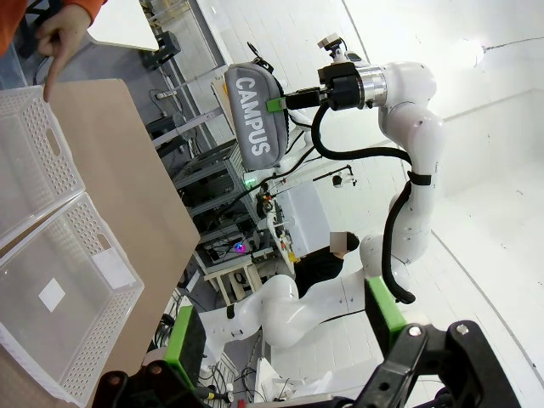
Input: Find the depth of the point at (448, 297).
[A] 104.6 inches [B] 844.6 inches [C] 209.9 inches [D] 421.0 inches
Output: [A] 104.6 inches
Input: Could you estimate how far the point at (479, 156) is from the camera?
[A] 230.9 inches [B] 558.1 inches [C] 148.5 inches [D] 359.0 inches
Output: [C] 148.5 inches
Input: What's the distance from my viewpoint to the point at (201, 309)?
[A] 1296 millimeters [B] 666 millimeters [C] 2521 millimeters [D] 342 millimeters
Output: [C] 2521 millimeters
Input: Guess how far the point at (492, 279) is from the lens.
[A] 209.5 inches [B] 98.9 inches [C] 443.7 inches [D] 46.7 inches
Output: [B] 98.9 inches
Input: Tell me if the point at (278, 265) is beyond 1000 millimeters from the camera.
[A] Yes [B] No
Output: [A] Yes
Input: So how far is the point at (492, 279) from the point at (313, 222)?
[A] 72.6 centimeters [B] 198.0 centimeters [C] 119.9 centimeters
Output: [B] 198.0 centimeters
